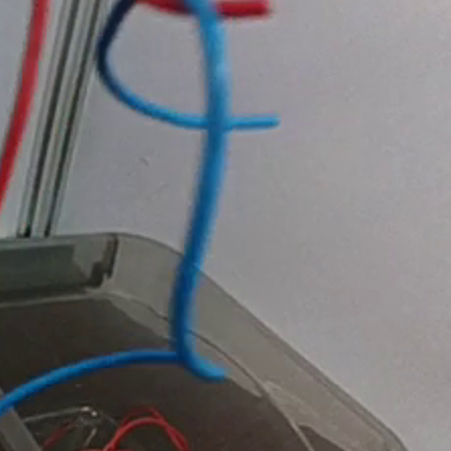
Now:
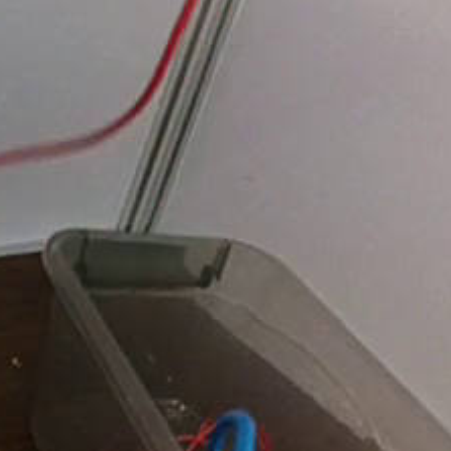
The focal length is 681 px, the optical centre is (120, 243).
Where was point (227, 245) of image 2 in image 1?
[114, 239]
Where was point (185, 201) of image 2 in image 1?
[82, 191]
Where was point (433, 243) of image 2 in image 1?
[342, 207]
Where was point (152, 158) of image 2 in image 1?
[43, 154]
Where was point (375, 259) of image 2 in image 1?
[283, 231]
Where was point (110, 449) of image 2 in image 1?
out of view
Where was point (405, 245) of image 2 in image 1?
[313, 213]
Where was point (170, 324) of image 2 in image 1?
[67, 330]
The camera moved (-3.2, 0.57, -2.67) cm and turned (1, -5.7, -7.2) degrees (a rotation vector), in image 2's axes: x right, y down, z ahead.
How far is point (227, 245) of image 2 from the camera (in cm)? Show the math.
In image 1: (114, 239)
Lens distortion: small
Corrected for the turn = (114, 239) rotated by (-1, 5.7, 7.2) degrees = (182, 254)
Disparity in x = 182 - 227 = -45 px
Pixels from centre = 182 - 120 = 62 px
Depth = (focal length * move right - pixels from centre * move ahead) / disparity = (681 * (-3.2) - 62 * (-2.67)) / (-45) = (-2179.2 - (-165.54)) / (-45) = -2013.66 / (-45) = 44.7 cm
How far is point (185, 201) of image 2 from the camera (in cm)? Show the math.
In image 1: (82, 191)
Lens distortion: small
Corrected for the turn = (82, 191) rotated by (-1, 5.7, 7.2) degrees = (156, 203)
Disparity in x = 156 - 185 = -29 px
Pixels from centre = 156 - 120 = 36 px
Depth = (focal length * move right - pixels from centre * move ahead) / disparity = (681 * (-3.2) - 36 * (-2.67)) / (-29) = (-2179.2 - (-96.12)) / (-29) = -2083.08 / (-29) = 71.8 cm
